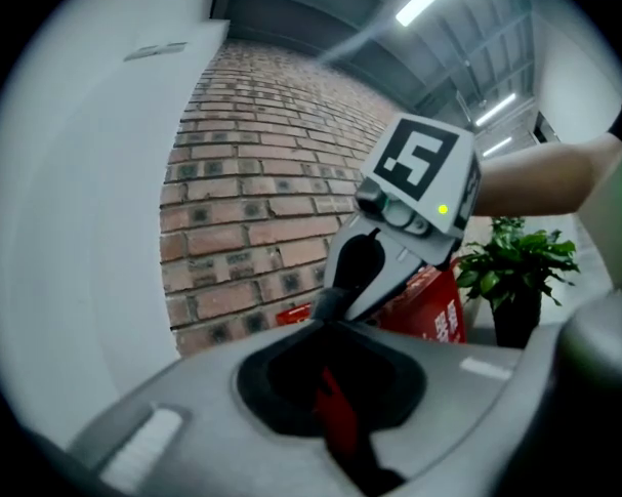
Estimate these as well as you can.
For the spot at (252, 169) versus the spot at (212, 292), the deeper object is the spot at (252, 169).
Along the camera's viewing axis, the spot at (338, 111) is 63.5 centimeters out.
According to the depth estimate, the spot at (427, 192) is 7.8 centimeters from the camera.
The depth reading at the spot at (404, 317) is 15.9 centimeters.
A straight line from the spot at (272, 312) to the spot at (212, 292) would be 11.9 centimeters long.
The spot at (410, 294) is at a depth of 18.1 centimeters.
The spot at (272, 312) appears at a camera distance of 29.0 centimeters.
